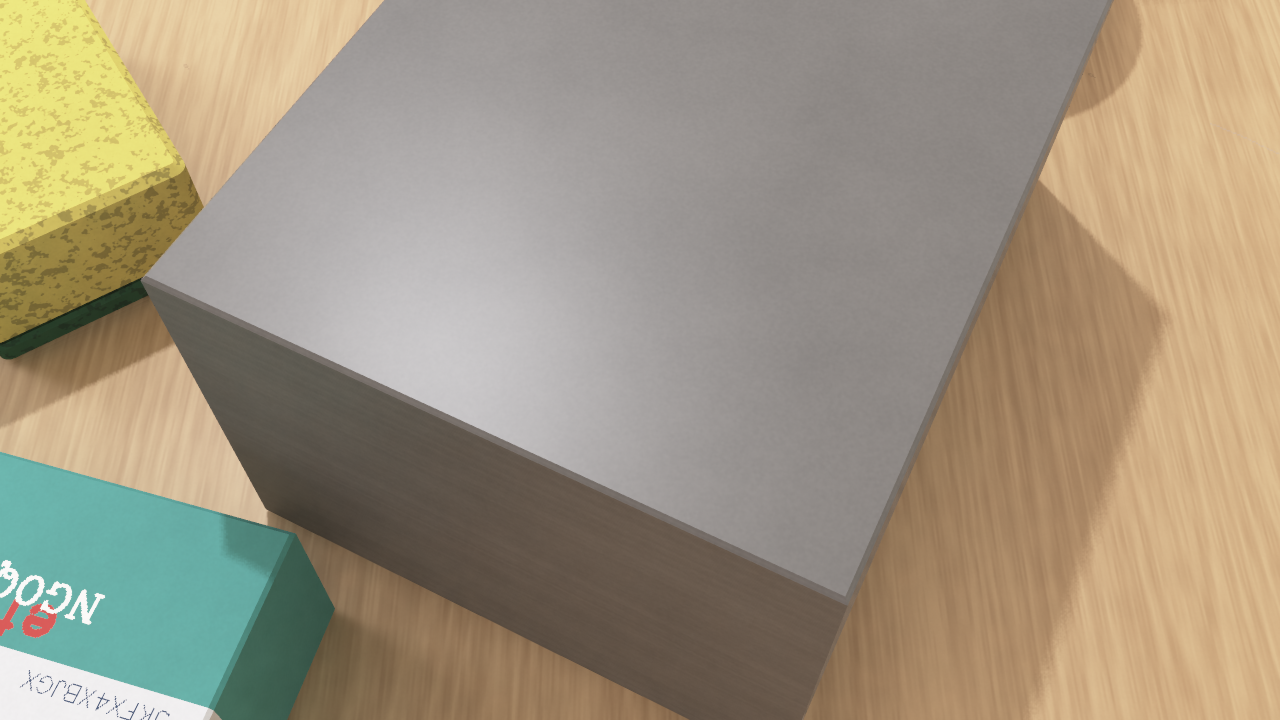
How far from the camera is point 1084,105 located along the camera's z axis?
350 mm

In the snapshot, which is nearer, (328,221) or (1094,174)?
(328,221)

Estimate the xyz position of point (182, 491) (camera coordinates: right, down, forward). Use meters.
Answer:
(-0.102, 0.029, 0.286)

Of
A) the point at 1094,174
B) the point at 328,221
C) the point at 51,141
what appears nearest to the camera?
the point at 328,221

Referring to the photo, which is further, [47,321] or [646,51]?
[47,321]

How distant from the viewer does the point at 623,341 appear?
0.668ft

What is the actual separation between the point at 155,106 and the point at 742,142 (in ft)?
0.635

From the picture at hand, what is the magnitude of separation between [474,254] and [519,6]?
0.058 meters

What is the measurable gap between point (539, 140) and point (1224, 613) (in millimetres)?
176

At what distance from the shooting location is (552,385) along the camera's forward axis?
199mm

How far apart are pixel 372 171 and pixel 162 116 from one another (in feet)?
0.497

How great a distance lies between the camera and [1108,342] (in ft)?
1.016

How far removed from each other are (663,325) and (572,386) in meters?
0.018

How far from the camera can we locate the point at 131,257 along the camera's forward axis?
0.300m

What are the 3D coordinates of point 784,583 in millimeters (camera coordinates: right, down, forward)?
(21, 32, 185)

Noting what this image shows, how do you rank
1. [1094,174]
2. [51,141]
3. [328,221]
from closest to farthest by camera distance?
[328,221] → [51,141] → [1094,174]

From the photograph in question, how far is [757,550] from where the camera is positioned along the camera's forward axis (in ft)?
0.606

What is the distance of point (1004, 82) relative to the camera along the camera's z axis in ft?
0.767

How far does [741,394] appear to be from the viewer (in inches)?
7.82

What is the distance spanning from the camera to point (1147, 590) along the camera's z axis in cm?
27.6

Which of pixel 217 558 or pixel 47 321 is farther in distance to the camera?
pixel 47 321

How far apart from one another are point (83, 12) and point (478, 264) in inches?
6.49

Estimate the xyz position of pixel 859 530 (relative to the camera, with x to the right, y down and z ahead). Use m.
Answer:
(0.032, 0.025, 0.187)
